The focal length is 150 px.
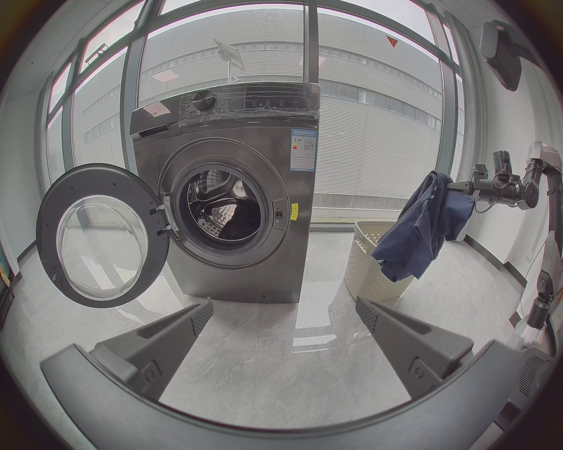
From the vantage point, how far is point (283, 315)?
2.039 feet

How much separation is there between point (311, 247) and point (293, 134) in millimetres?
872

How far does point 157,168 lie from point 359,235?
0.805 m

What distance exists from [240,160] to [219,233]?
0.386 m

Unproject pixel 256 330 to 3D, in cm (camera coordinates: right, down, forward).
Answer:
(-10.3, 44.4, 55.5)

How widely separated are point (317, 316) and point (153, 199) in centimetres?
78.0

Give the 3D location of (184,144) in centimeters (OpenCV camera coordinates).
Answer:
(-27.2, -22.5, 35.4)

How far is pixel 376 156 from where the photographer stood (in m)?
1.096

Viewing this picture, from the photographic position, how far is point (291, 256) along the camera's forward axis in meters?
0.529

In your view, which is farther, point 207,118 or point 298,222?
point 298,222

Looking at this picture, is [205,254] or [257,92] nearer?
[257,92]

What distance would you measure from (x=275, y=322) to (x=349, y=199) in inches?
44.27

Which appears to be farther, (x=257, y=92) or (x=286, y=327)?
(x=286, y=327)

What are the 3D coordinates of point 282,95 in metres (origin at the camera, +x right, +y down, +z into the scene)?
(0.003, -0.313, 0.302)

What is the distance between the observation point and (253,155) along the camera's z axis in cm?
37.9

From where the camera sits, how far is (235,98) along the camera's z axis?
0.992ft

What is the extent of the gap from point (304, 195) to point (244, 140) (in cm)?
22.2

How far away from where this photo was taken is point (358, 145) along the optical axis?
1.059 m

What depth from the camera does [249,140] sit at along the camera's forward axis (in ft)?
1.171

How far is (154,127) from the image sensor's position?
12.21 inches

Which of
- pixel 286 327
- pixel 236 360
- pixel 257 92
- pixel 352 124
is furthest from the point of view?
pixel 352 124

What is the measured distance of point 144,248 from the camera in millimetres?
386

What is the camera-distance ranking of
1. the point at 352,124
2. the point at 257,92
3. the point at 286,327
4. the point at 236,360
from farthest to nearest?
the point at 352,124
the point at 286,327
the point at 236,360
the point at 257,92
